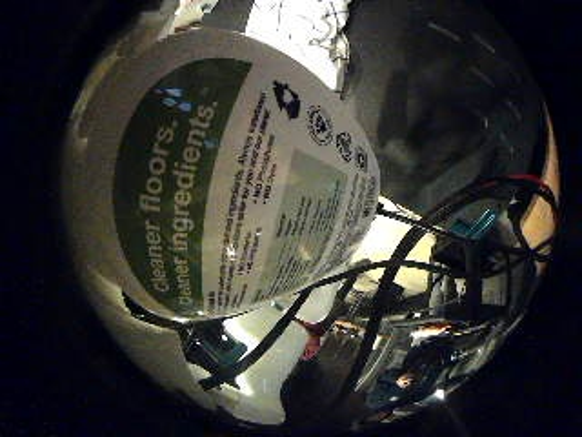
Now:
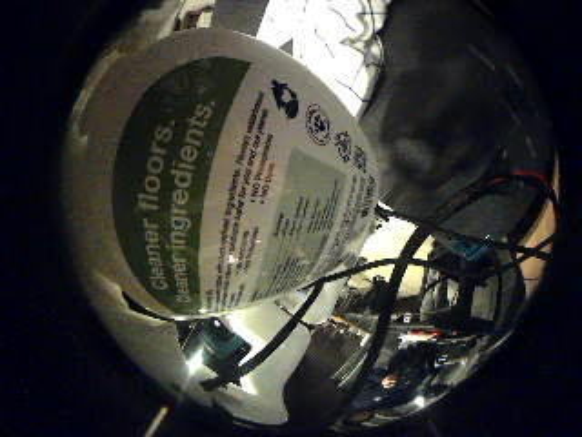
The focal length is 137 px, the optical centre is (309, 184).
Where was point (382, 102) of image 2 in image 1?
[355, 97]
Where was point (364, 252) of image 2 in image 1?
[366, 251]
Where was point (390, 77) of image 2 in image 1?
[357, 68]
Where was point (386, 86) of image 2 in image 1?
[355, 77]
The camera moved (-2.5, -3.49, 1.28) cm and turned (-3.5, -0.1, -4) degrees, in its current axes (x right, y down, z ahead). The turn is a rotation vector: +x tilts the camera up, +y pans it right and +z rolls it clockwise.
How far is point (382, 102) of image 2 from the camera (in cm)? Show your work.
Match in image 1: (355, 97)
Lens distortion: too large to triangulate
Depth ≈ 17.1 cm
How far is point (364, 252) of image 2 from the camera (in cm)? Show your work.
Match in image 1: (366, 251)
Lens distortion: too large to triangulate
Depth ≈ 158.8 cm
